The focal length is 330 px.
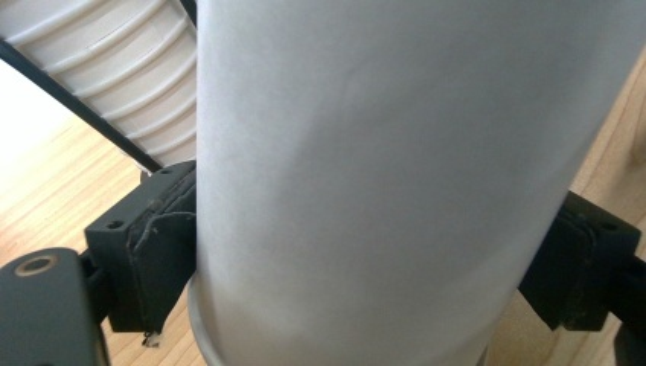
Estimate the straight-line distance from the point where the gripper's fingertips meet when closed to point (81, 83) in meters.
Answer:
0.138

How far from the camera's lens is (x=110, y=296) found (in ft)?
0.220

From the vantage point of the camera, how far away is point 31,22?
133 millimetres

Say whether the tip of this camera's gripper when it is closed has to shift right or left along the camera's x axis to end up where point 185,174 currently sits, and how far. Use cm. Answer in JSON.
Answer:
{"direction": "left", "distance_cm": 4.7}

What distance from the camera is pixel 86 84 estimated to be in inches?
6.06

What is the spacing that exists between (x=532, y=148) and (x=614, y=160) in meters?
0.131

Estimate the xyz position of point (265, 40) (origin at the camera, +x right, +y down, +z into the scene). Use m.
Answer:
(-0.008, -0.019, 0.044)

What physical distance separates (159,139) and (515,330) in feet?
0.617

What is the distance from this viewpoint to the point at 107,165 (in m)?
0.298

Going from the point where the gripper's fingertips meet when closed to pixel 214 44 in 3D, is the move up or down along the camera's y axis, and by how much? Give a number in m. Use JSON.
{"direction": "up", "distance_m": 0.023}

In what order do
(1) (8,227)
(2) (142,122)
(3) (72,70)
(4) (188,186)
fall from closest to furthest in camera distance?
(4) (188,186) < (3) (72,70) < (2) (142,122) < (1) (8,227)

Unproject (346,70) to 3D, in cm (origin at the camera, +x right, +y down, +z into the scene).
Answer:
(0.3, -1.4, 4.2)

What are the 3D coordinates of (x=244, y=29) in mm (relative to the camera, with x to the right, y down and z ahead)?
(-11, -21, 45)

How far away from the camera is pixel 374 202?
0.158ft

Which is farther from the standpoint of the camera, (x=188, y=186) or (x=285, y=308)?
(x=188, y=186)

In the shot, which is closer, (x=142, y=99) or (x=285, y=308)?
(x=285, y=308)

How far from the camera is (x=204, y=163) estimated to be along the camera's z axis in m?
0.061

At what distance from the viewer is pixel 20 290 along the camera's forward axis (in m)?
0.057

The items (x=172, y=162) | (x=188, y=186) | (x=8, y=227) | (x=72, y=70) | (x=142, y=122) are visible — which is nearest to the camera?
(x=188, y=186)

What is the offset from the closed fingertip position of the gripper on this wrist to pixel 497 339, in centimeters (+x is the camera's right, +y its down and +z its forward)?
(5.1, 5.3, 0.3)

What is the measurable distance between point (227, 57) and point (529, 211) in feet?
0.173

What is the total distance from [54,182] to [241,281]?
350 millimetres

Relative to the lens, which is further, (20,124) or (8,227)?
(20,124)

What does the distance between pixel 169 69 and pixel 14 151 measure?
39.3 centimetres

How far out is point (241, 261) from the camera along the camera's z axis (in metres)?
0.061

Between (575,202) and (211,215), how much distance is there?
0.248 feet

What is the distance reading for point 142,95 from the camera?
165 millimetres
